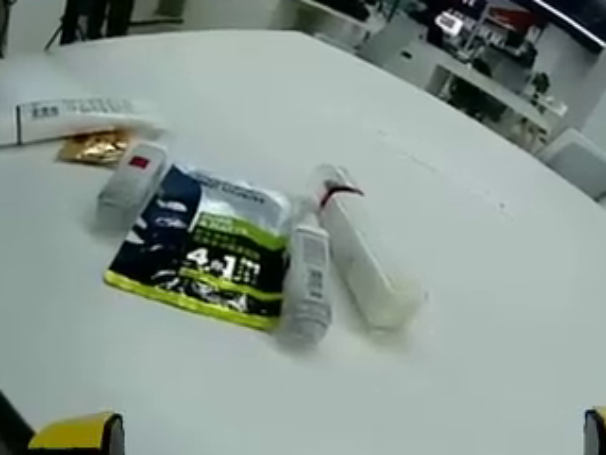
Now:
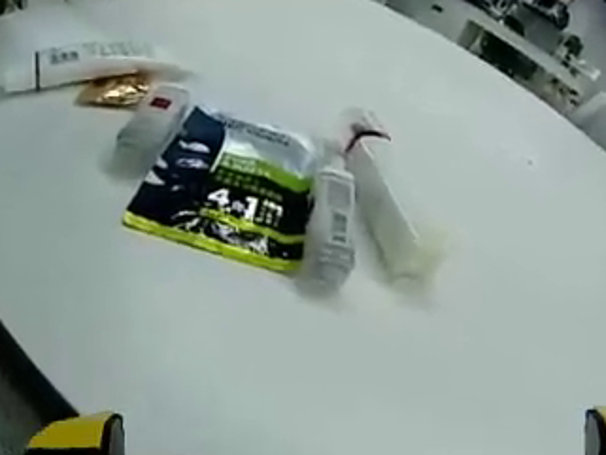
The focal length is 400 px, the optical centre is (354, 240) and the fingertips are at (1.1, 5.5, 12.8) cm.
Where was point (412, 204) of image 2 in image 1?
[386, 254]
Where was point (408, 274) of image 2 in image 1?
[384, 327]
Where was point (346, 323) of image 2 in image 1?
[326, 376]
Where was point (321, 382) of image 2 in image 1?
[304, 433]
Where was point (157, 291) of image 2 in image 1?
[139, 347]
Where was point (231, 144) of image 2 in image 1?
[207, 203]
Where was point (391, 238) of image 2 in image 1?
[366, 289]
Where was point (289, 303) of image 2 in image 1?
[269, 358]
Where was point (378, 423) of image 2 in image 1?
out of view
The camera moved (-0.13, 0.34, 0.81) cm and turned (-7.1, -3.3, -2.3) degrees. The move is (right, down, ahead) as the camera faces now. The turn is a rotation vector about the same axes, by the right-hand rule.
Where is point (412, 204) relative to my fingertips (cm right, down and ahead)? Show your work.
In image 1: (386, 254)
Lens distortion: small
Corrected for the turn = (386, 254) rotated by (7.1, 3.3, 2.3) degrees = (410, 206)
Disparity in x = 410 - 412 = -2 px, too small to triangulate
Depth ~ 27.8 cm
Right of the camera = (x - centre x) * depth / focal length = (412 - 354) * 27.8 / 400 = 4.0 cm
Down from the camera = (y - centre y) * depth / focal length = (204 - 240) * 27.8 / 400 = -2.5 cm
Offset = (right, down, depth) - fingertips = (4.0, -2.5, 27.8) - (1.1, 5.5, 12.8) = (2.9, -8.0, 15.0) cm
Between the fingers? no
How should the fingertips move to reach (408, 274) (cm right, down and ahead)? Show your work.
In image 1: (384, 327)
Lens distortion: small
Corrected for the turn = (384, 327) rotated by (7.1, 3.3, 2.3) degrees = (404, 278)
Disparity in x = 404 - 408 = -4 px, too small to triangulate
Depth ~ 27.9 cm
Right of the camera = (x - centre x) * depth / focal length = (408 - 354) * 27.9 / 400 = 3.8 cm
Down from the camera = (y - centre y) * depth / focal length = (274 - 240) * 27.9 / 400 = 2.4 cm
Offset = (right, down, depth) - fingertips = (3.8, 2.4, 27.9) - (1.1, 5.5, 12.8) = (2.7, -3.1, 15.1) cm
Between the fingers? no
